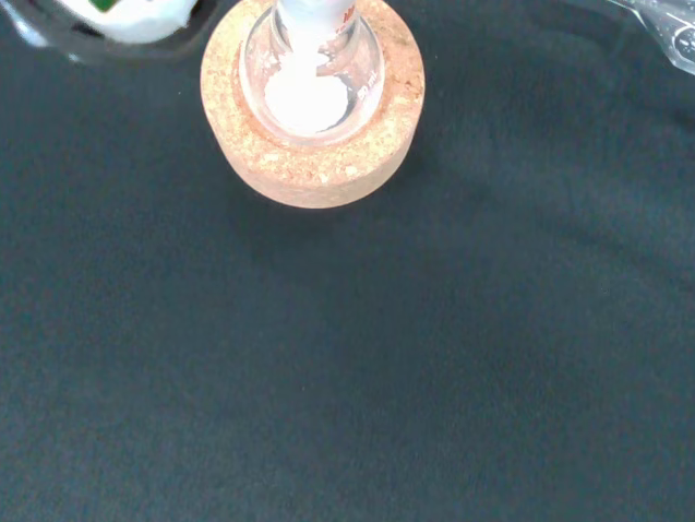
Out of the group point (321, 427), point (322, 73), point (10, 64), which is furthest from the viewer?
point (10, 64)

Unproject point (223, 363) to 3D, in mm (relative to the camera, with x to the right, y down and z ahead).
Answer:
(-45, 37, 243)

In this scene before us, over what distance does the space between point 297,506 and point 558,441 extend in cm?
9.6

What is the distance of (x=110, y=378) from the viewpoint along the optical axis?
240 millimetres

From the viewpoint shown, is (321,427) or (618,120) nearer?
(321,427)

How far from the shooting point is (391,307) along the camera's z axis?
0.249 meters

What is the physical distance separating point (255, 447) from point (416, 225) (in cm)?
10.1

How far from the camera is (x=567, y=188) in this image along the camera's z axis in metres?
0.262

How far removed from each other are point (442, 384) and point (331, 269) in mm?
59

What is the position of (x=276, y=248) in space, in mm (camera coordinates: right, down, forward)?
(-27, -5, 252)

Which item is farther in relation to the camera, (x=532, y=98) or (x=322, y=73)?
(x=532, y=98)

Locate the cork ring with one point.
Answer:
[313,171]

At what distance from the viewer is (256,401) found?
0.240 meters

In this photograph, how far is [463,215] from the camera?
25.8cm

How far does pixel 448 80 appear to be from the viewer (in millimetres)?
269

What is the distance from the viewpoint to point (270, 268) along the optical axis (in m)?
0.251

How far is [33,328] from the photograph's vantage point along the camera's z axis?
0.242m

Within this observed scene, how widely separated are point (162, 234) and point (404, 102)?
102 millimetres
